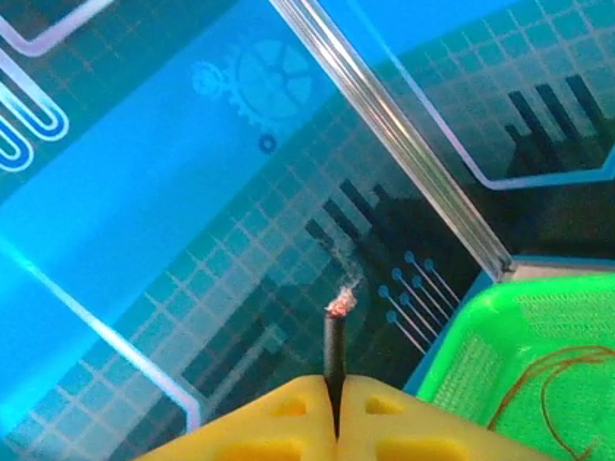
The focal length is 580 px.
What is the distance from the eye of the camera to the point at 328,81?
863 millimetres

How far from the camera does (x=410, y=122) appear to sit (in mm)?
890

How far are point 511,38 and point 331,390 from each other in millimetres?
655

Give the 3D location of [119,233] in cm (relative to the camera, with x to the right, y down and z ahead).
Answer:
(-23.4, 0.3, 72.4)

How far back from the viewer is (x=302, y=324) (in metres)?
0.840

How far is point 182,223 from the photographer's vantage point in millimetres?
761

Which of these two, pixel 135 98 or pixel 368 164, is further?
pixel 368 164

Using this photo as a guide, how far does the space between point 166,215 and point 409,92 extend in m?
0.394

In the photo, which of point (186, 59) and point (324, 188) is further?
point (324, 188)

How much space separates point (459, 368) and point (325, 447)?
72.1 cm

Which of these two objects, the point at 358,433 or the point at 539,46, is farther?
the point at 539,46

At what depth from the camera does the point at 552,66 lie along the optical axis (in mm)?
638

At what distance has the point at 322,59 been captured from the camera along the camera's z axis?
85.0 centimetres

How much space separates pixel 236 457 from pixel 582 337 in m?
0.739

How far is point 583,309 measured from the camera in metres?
0.688

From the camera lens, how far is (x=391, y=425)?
2.94 inches

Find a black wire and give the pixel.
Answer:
(336, 351)

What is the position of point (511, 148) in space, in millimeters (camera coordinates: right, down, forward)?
(286, -115, 785)
